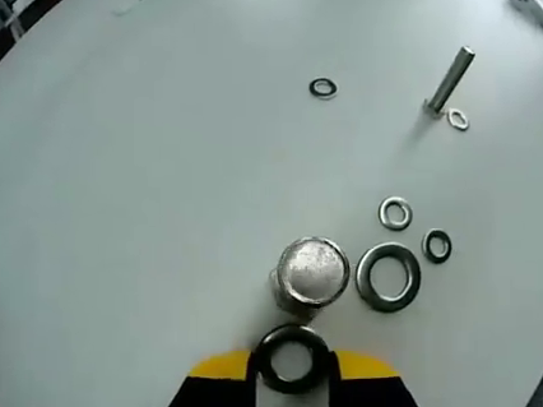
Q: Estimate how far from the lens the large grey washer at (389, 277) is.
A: ~12.5 centimetres
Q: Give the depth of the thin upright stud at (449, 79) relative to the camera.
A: ~12.7 centimetres
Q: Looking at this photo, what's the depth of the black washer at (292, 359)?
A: ~11.5 centimetres
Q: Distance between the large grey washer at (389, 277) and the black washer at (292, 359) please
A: ~6.4 centimetres
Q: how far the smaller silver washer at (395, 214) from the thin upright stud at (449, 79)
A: ~9.4 centimetres
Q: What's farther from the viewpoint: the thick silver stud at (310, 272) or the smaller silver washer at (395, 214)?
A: the smaller silver washer
